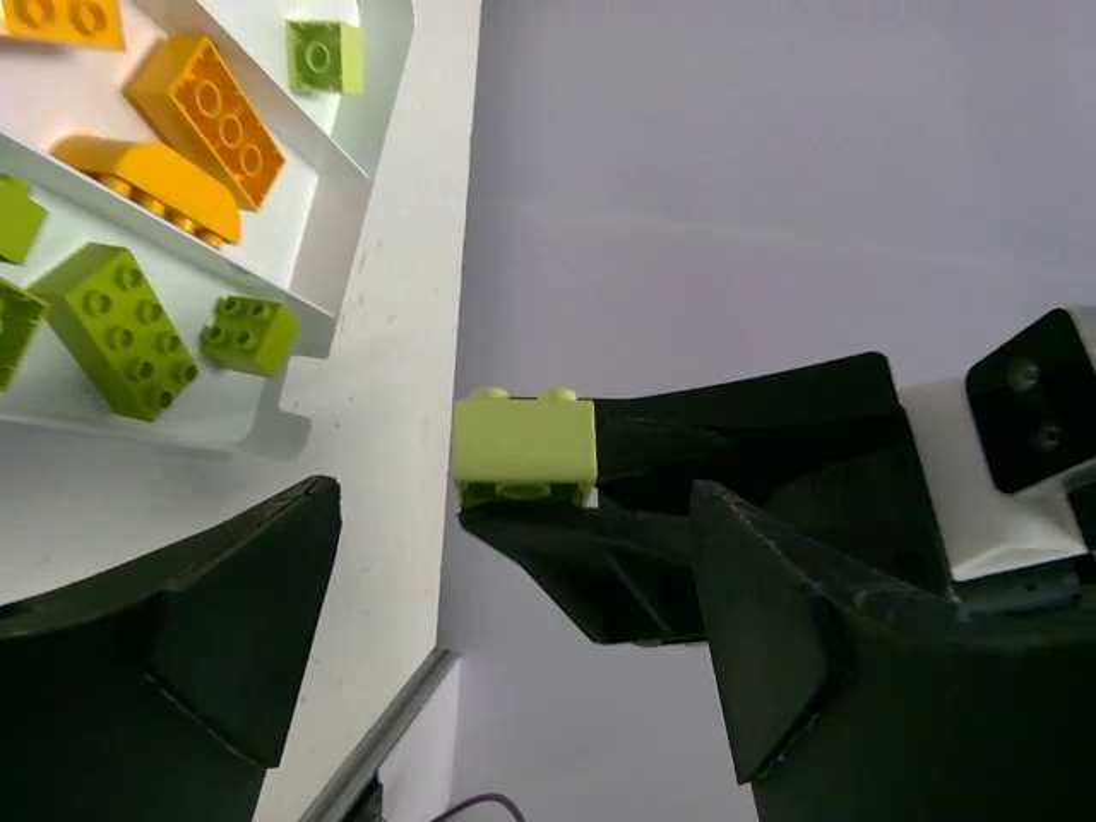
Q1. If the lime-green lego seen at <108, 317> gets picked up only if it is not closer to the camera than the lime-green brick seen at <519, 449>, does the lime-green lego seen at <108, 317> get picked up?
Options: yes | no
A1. yes

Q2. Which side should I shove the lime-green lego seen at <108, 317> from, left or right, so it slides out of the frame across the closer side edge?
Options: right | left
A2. right

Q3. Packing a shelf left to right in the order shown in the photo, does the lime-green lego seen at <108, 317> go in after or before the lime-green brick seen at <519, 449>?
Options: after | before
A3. before

